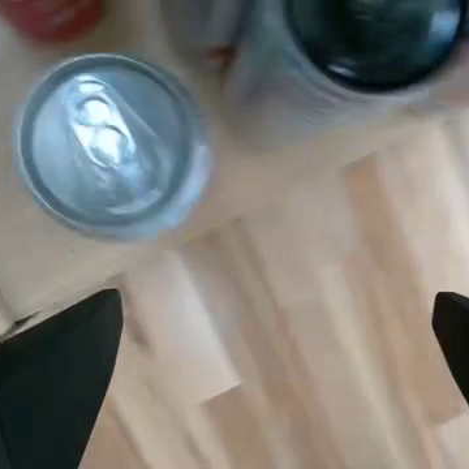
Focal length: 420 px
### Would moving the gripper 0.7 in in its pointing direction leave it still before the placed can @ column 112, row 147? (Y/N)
Y

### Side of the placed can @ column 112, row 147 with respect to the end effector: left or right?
left

